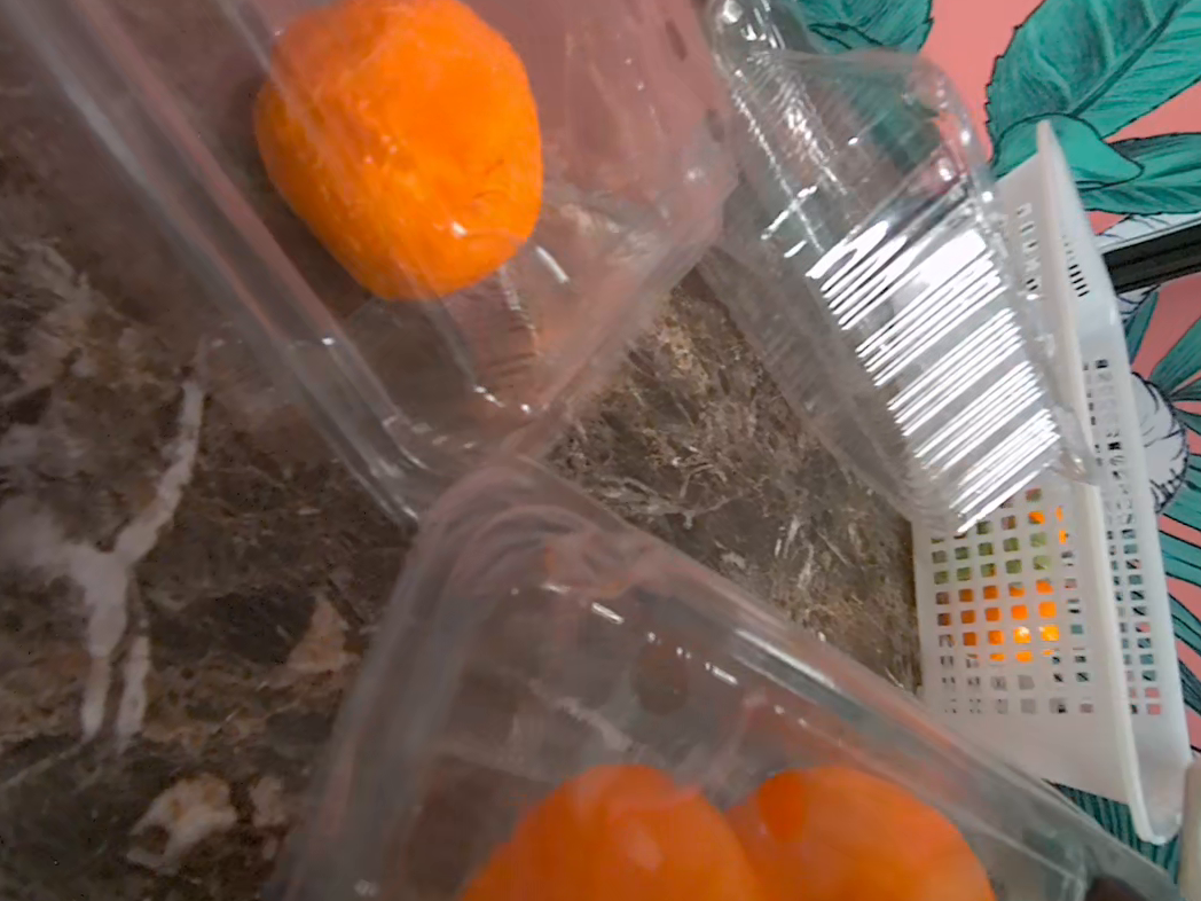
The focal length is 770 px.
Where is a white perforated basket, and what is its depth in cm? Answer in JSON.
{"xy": [1020, 586], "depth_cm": 38.4}
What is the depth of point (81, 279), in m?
0.133
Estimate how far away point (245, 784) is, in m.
0.142
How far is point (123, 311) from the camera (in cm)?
13.8
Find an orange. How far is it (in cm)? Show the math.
Pixel: (393, 114)
Edges: (276, 186), (533, 100)
Size in pixels = sqrt((533 - 276)^2 + (186 - 100)^2) = 271 px
True size ≈ 5.4 cm
Distance from the camera = focal length * true size / size in pixels = 770 * 5.4 / 271 = 15.3 cm
